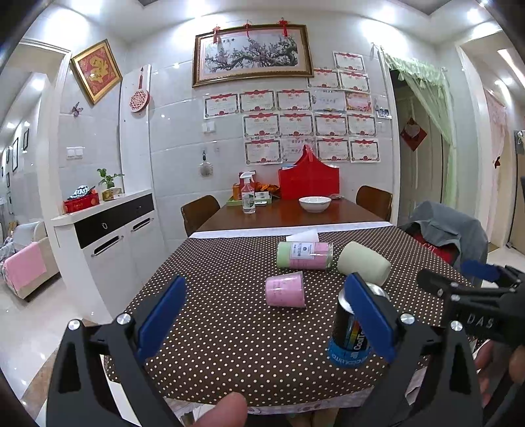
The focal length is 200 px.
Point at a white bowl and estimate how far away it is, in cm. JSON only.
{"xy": [314, 203], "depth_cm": 96.6}
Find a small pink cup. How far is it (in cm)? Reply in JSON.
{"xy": [285, 291], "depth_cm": 33.5}
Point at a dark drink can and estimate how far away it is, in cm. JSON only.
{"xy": [348, 347], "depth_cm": 19.7}
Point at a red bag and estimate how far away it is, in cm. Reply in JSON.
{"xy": [310, 177], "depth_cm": 131.2}
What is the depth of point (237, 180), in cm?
154.2
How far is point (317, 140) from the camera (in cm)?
143.1
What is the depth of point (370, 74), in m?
1.23
